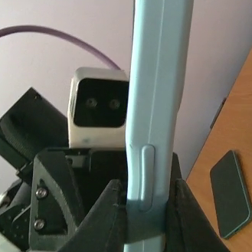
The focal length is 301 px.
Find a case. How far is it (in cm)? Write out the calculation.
Pixel: (158, 45)
Endpoints: (127, 106), (178, 108)
Apparent size = √((178 − 127)² + (108 − 106)²) = 51 px
True size ≈ 1.2 cm
Distance = focal length × true size ÷ apparent size = 301 × 1.2 ÷ 51 = 7.1 cm
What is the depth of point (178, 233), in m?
0.063
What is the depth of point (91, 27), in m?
0.705
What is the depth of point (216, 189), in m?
0.525
